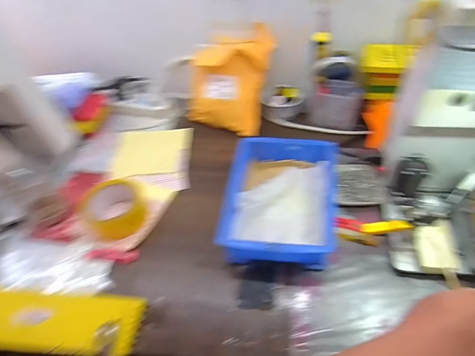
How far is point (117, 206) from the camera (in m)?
0.550
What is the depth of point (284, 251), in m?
0.528
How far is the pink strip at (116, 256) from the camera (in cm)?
54.3
